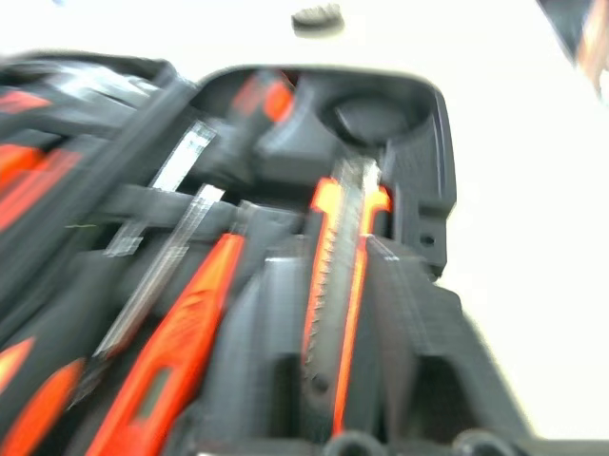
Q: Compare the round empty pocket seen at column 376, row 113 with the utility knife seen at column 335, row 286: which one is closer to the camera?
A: Should be the utility knife.
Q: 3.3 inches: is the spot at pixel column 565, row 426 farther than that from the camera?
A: Yes
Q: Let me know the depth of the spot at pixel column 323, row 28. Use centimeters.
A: Roughly 27.5 centimeters.
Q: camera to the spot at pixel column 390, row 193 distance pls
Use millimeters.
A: Roughly 146 millimeters.
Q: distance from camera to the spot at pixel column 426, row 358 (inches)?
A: Approximately 2.4 inches.
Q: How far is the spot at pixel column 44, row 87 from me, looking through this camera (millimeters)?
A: Depth: 225 millimeters.
